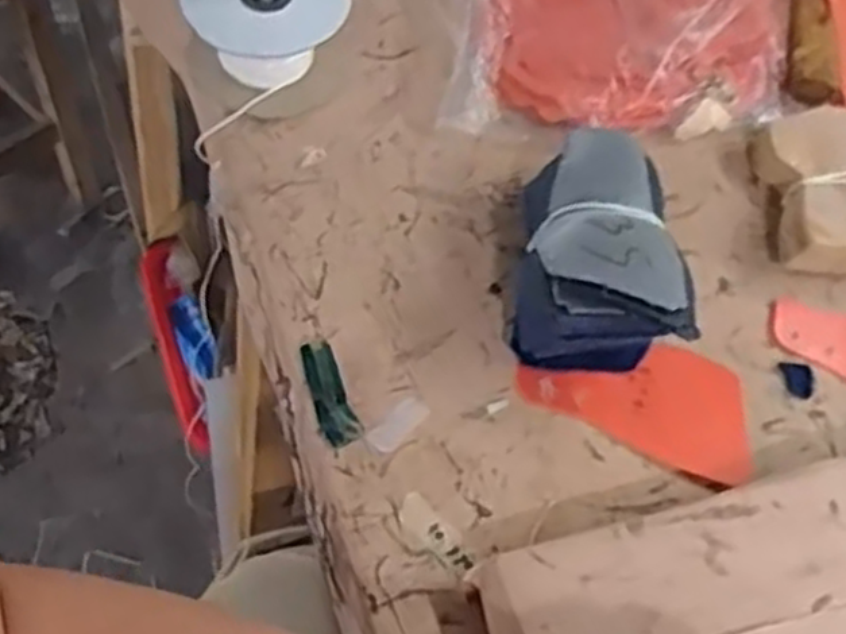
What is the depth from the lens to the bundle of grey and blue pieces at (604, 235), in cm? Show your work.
Opposite edges: (602, 129), (602, 372)
Actual size parallel to the image plane ~ 12.1 cm
Size in pixels = 372 - 129 = 243 px
Focal length ~ 990 px
Distance = focal length * actual size / size in pixels = 990 * 12.1 / 243 = 49.3 cm
